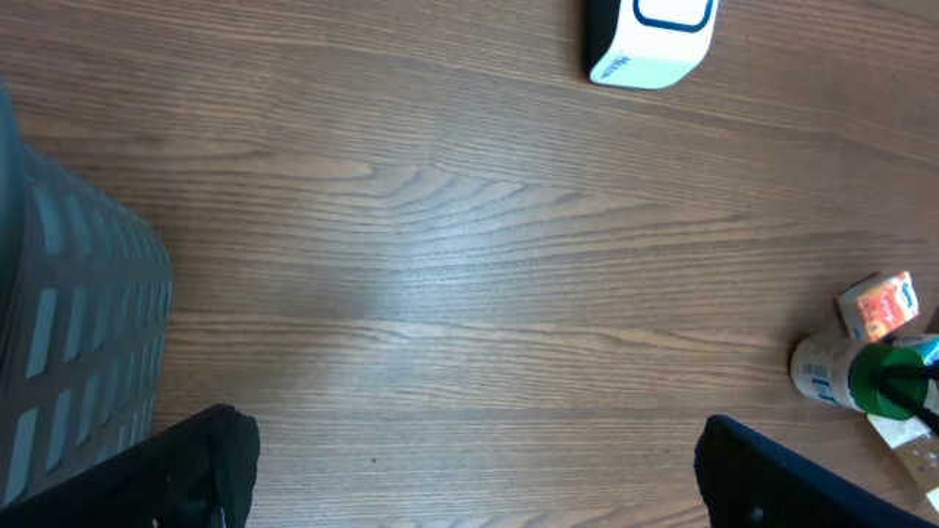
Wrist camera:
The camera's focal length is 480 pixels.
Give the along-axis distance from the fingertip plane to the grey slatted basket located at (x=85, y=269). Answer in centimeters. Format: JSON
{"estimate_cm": 8.5}
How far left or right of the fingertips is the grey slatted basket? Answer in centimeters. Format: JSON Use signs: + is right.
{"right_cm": -14.2}
